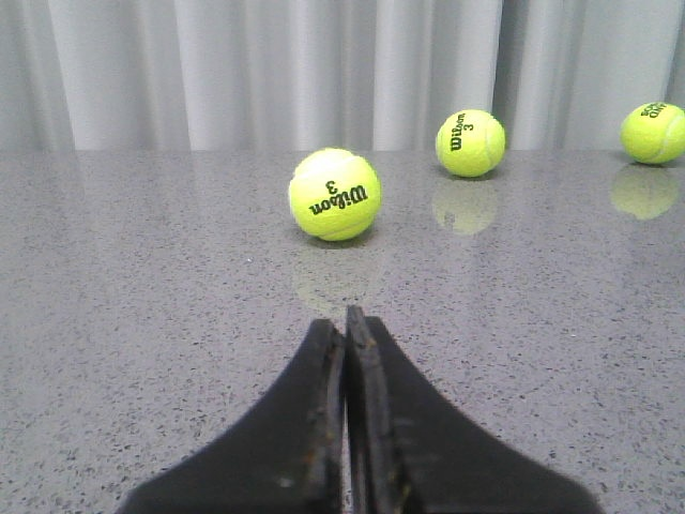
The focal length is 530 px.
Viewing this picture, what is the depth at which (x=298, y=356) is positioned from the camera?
0.313ft

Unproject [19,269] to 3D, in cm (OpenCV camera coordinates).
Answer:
(-21.2, 2.2, 35.0)

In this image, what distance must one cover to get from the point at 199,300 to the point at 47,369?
0.274 feet

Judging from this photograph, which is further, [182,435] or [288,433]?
[182,435]

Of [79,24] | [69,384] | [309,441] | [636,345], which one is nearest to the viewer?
[309,441]

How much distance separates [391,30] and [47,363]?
1.602 ft

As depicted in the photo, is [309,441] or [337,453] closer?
[309,441]

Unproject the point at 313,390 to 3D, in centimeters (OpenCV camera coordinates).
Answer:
(-0.5, 2.4, 8.2)

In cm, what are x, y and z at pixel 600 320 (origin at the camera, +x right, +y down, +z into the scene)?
(13.9, 4.6, 28.7)

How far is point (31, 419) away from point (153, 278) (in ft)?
0.407

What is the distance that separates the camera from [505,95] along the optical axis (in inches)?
25.18

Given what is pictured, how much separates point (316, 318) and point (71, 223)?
252mm

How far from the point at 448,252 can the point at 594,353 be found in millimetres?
129

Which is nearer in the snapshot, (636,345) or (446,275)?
(636,345)

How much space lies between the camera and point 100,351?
26.3 cm

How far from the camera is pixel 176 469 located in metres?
0.063

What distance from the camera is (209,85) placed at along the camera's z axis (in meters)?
0.622

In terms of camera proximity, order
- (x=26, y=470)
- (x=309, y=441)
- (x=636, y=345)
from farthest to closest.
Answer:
(x=636, y=345) > (x=26, y=470) > (x=309, y=441)

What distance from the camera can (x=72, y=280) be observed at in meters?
0.334

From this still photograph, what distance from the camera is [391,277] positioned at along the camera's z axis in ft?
1.096

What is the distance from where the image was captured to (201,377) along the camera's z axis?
243 millimetres

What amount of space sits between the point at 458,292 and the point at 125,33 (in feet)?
1.677

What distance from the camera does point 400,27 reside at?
23.53 inches
